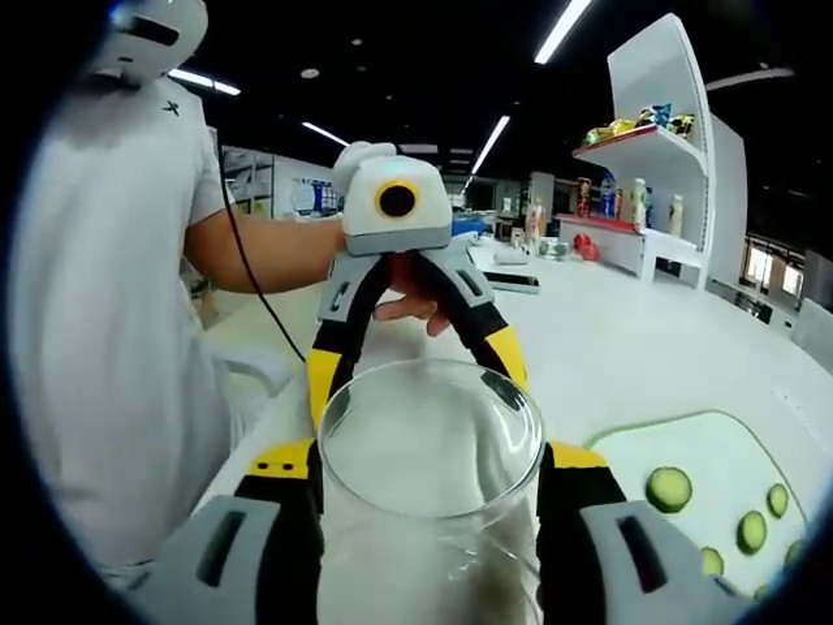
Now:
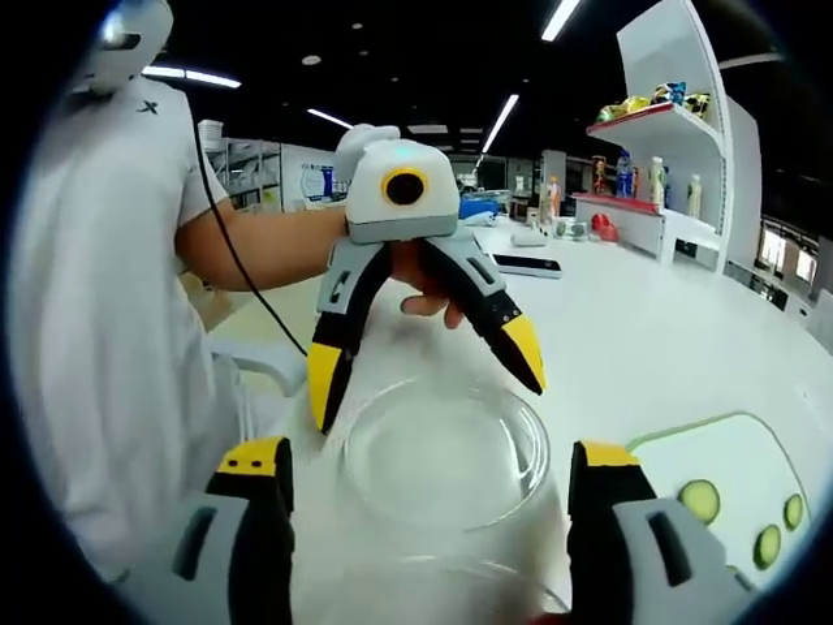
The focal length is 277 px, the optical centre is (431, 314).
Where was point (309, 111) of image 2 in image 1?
[303, 124]
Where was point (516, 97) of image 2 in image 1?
[507, 118]
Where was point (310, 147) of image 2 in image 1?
[302, 161]
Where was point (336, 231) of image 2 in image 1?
[334, 242]
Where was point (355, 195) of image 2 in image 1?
[351, 208]
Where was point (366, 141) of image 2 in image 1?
[363, 157]
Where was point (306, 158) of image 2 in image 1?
[298, 171]
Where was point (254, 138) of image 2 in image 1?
[249, 148]
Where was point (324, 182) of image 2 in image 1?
[314, 197]
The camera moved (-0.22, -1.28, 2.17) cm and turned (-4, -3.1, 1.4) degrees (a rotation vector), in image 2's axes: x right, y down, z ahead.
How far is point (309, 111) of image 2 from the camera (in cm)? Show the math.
Match in image 1: (303, 124)
Lens distortion: too large to triangulate
Depth by eye ≈ 342.2 cm
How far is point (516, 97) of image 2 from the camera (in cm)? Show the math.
Match in image 1: (507, 118)
Lens distortion: too large to triangulate
Depth by eye ≈ 318.9 cm
